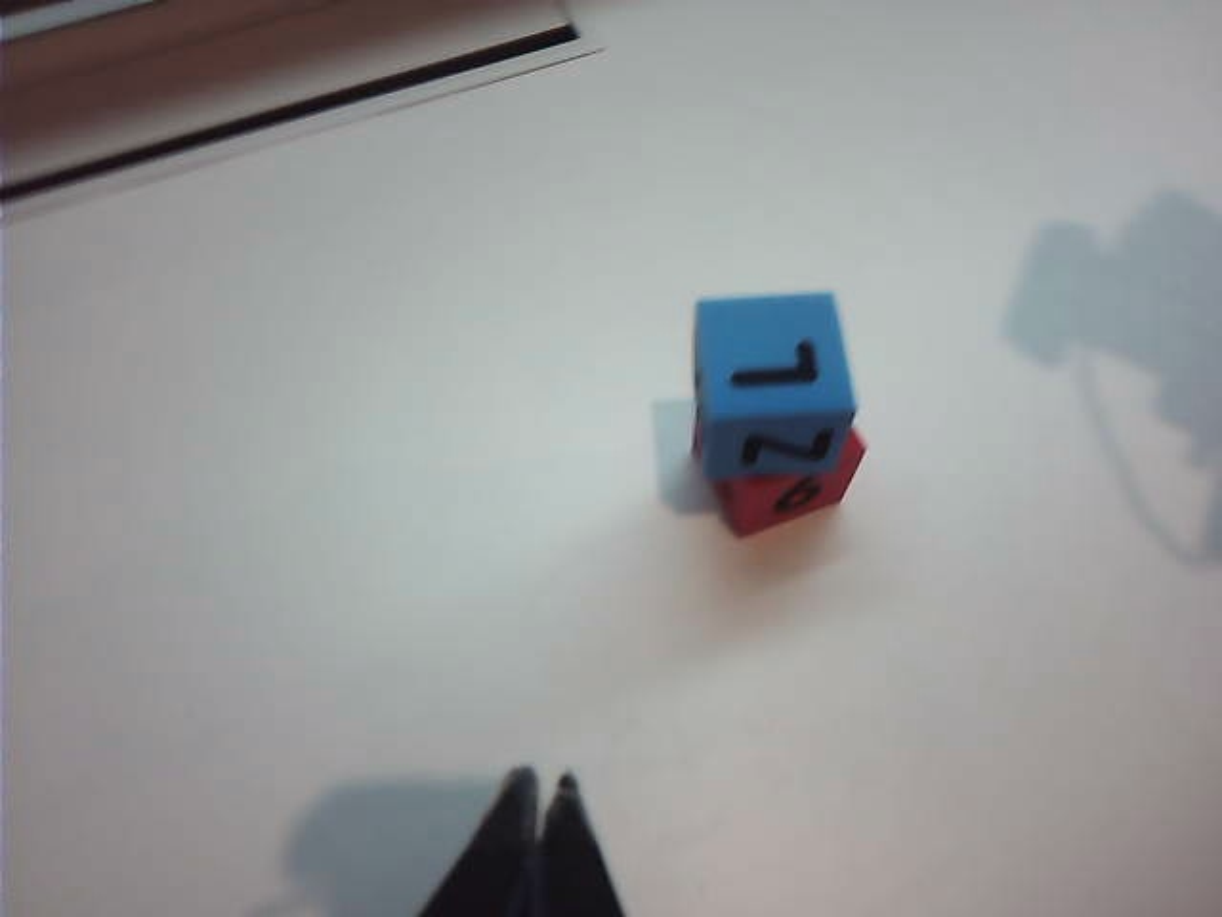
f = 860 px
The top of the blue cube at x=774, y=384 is 10.2 cm above the work surface.
